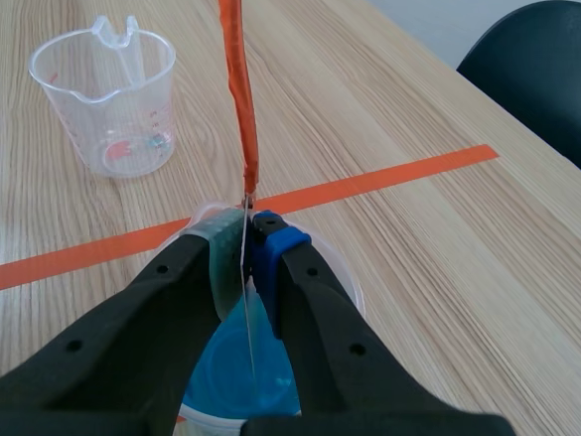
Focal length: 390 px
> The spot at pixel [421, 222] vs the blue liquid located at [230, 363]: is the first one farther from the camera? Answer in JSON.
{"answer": true}
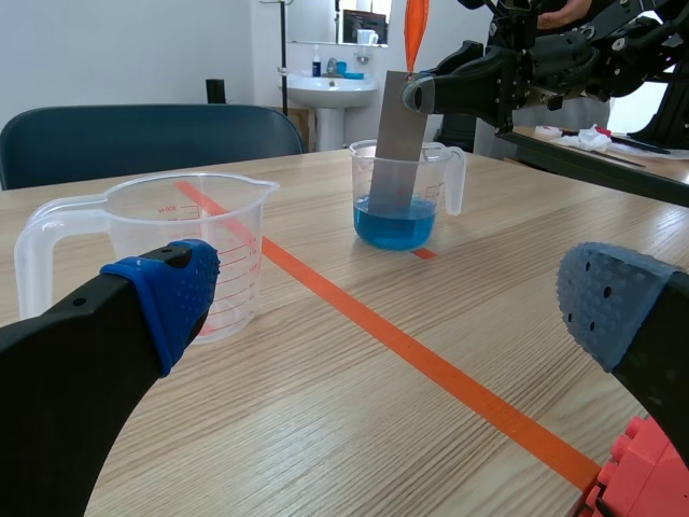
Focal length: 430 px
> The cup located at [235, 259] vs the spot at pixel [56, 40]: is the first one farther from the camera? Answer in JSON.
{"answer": false}
